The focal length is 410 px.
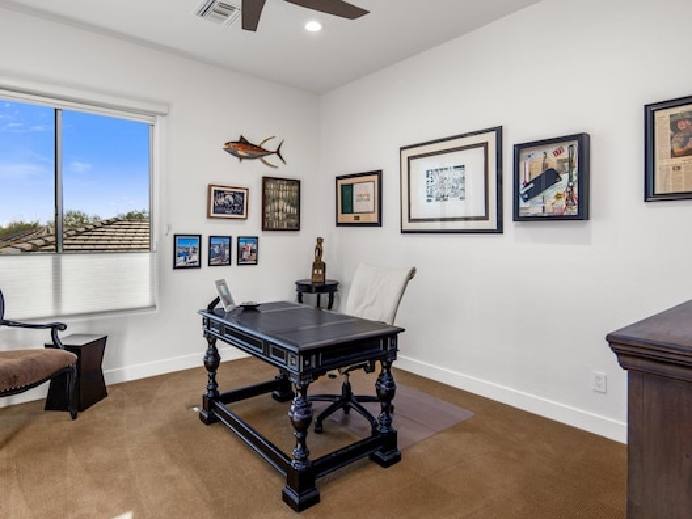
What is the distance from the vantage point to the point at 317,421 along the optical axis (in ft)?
8.71

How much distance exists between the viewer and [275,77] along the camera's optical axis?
4.27 m

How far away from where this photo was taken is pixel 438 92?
363 cm

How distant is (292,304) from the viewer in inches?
124

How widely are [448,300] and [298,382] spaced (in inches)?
77.3

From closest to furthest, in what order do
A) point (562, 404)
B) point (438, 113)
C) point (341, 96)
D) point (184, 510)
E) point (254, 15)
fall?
1. point (184, 510)
2. point (254, 15)
3. point (562, 404)
4. point (438, 113)
5. point (341, 96)

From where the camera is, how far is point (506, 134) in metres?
3.18

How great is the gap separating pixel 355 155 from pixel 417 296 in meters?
1.68

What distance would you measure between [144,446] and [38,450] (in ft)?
1.96

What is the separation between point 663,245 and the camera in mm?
2491

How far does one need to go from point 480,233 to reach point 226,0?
2.54 metres

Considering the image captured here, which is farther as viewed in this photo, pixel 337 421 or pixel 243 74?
pixel 243 74

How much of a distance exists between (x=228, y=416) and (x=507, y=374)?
2.07 meters

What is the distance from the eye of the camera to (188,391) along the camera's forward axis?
3.33 m

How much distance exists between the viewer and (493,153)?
128 inches

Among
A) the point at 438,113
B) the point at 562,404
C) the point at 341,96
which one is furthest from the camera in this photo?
the point at 341,96

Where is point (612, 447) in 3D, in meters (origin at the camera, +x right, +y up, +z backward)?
(1.58, -1.12, -2.58)

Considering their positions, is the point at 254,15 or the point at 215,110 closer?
the point at 254,15

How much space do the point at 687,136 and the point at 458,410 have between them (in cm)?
218

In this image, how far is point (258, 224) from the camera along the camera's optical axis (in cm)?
434

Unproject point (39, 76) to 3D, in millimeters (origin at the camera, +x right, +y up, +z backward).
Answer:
(-2335, 1395, -3006)

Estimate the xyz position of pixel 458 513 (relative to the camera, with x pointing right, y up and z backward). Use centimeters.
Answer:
(51, -116, -195)

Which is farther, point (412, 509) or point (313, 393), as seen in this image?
point (313, 393)
